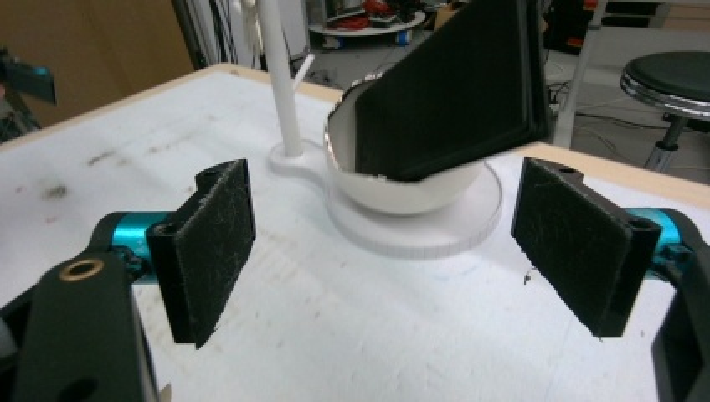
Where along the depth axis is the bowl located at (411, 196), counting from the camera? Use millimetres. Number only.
272
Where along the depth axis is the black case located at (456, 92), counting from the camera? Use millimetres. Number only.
216
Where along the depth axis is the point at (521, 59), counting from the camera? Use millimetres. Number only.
174
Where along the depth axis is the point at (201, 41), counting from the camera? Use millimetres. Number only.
2022
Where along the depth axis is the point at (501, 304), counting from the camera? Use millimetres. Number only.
259
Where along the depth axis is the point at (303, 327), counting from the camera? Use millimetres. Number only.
256
